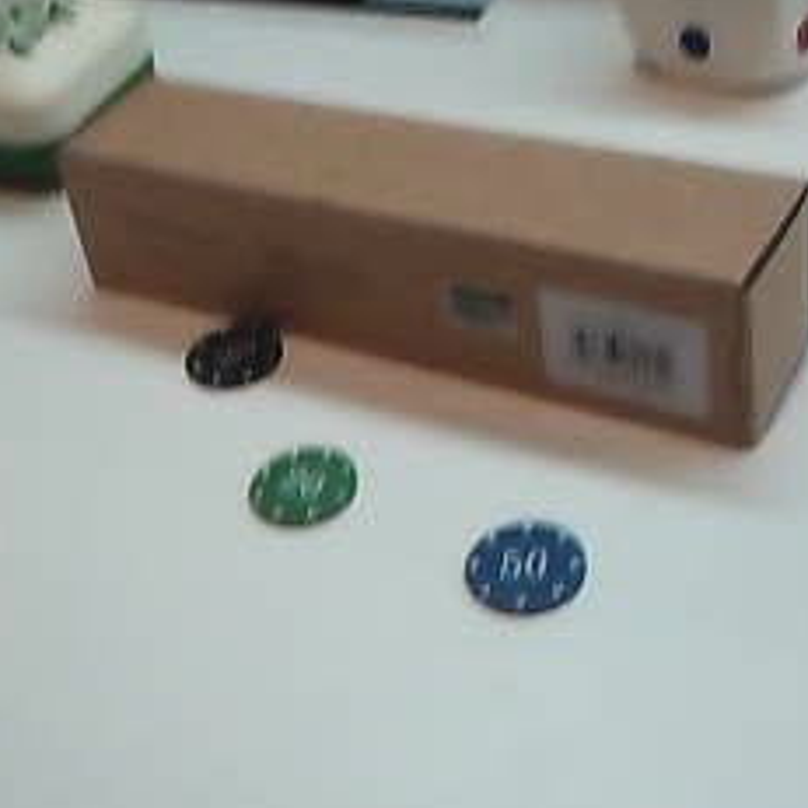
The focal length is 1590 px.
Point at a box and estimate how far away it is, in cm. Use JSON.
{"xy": [631, 285], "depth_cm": 51.7}
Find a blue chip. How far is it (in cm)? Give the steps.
Pixel: (529, 564)
Edge pixels: (466, 568), (585, 568)
Span in pixels = 585 - 466 = 119 px
Real span: about 3.8 cm
Distance = focal length * real span / span in pixels = 1590 * 3.8 / 119 = 50.8 cm
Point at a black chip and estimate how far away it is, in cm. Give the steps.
Pixel: (236, 355)
Edge pixels: (190, 353), (281, 353)
Span in pixels = 281 - 190 = 91 px
Real span: about 3.7 cm
Distance = focal length * real span / span in pixels = 1590 * 3.7 / 91 = 64.6 cm
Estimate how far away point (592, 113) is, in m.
0.715
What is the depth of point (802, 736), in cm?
44.0
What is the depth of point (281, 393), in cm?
60.1
